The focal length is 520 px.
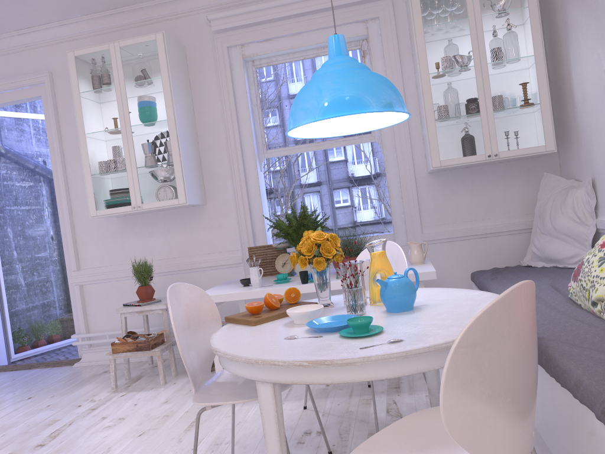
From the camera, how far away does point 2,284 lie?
498 cm

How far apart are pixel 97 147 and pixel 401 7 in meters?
2.56

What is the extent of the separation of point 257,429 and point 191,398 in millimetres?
793

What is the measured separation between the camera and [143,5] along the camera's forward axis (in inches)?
168

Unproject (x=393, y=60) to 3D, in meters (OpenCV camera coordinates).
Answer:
(0.70, -1.27, 4.01)

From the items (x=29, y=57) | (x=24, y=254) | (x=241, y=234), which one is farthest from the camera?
(x=24, y=254)

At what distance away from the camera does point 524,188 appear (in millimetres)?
3894

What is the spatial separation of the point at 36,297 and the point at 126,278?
1.42m

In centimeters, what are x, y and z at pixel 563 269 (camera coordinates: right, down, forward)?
(165, 27, 331)

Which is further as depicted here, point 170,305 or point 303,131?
point 303,131

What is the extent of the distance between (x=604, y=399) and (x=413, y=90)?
3055 mm

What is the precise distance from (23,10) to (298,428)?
3.80 meters

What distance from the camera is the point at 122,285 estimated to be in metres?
4.50

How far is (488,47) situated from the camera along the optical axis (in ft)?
11.6

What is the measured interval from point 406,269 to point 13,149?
4653mm

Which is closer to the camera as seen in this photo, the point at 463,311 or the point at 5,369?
the point at 463,311

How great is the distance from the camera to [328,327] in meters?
1.78

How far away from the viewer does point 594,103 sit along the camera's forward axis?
307 centimetres

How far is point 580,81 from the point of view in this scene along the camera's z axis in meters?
3.25

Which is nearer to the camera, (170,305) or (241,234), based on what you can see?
(170,305)

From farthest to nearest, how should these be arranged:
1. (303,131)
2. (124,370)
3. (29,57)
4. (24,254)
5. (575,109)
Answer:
(24,254), (29,57), (124,370), (575,109), (303,131)

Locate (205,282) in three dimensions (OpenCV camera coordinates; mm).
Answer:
(-811, 466, 4370)

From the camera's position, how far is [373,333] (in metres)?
1.66
